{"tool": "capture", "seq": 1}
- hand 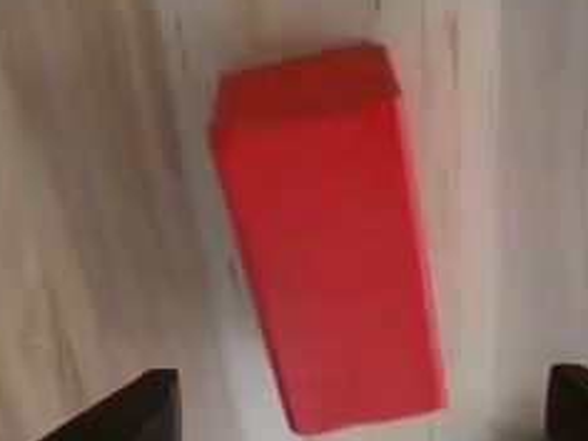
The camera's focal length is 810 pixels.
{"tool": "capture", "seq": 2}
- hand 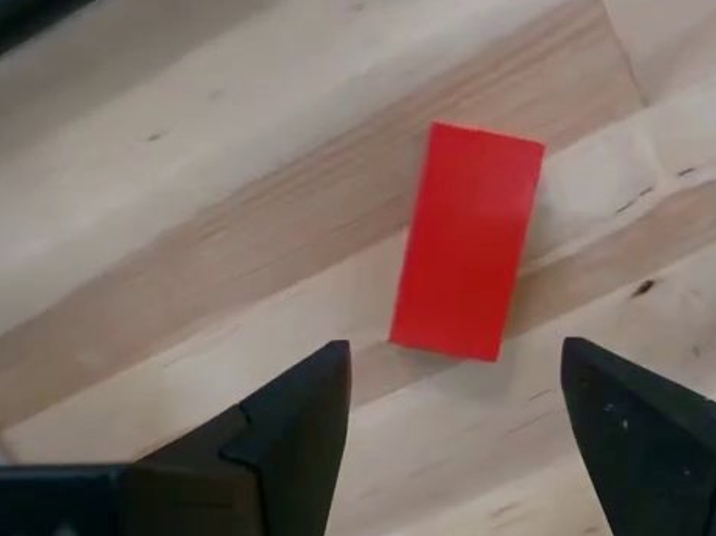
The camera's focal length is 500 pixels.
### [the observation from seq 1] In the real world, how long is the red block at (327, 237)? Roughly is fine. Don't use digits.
seven centimetres

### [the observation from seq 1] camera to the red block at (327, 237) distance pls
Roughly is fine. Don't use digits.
thirteen centimetres

